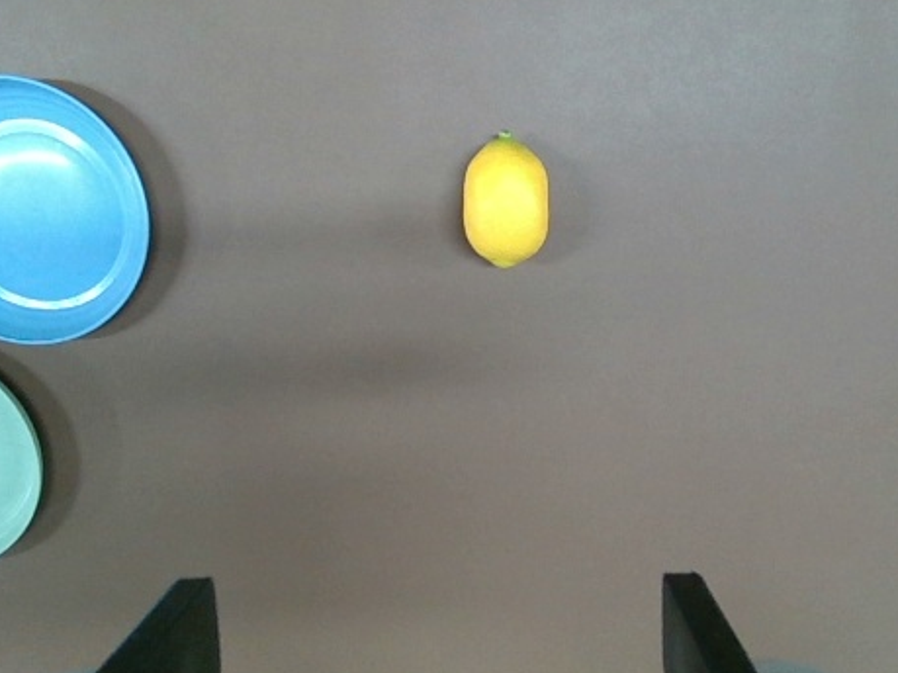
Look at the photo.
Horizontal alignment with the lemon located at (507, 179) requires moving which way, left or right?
right
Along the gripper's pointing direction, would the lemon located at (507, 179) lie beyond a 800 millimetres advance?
no
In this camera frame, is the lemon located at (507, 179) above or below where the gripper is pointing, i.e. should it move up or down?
up
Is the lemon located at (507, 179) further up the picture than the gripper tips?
yes
